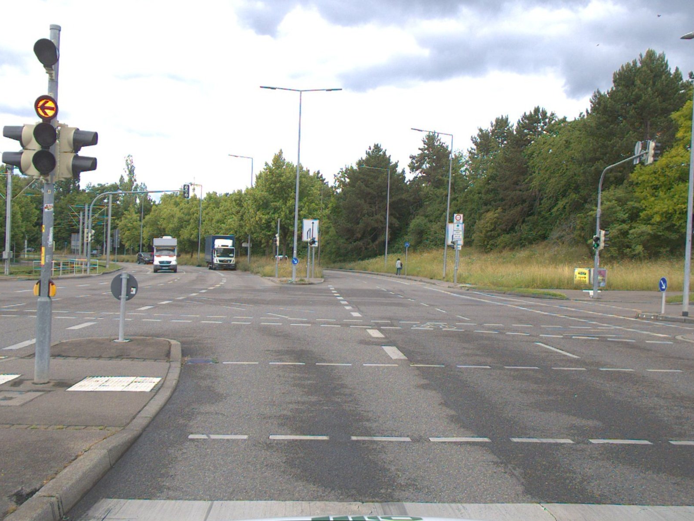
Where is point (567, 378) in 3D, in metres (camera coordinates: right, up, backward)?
(2.87, -1.47, -9.21)

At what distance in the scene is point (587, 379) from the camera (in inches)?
361

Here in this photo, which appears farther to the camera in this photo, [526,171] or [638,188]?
[526,171]

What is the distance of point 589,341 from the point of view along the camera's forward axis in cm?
1368

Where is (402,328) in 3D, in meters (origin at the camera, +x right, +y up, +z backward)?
(1.24, -1.45, -15.67)

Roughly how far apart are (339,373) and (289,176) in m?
53.2

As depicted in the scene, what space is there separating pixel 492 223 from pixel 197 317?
58002 mm

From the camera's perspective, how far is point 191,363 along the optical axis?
9960mm

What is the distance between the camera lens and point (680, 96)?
51.9 meters

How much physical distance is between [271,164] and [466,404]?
5670cm

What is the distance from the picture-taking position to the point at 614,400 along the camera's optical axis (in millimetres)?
7877

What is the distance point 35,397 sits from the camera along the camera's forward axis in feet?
23.9

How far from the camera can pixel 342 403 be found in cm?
756

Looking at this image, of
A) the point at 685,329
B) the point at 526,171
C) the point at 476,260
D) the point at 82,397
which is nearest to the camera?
the point at 82,397

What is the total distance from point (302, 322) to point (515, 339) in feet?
17.0

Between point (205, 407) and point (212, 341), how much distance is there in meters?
5.65

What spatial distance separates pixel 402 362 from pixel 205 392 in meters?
3.48

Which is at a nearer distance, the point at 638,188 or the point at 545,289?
the point at 545,289

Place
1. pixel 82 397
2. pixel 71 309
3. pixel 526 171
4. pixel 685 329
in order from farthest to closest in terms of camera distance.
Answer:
pixel 526 171, pixel 71 309, pixel 685 329, pixel 82 397

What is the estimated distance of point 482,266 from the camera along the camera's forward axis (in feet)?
190

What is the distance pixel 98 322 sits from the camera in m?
15.6

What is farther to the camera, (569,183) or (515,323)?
(569,183)

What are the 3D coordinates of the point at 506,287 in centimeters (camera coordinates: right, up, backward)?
(857, -137, -3789)
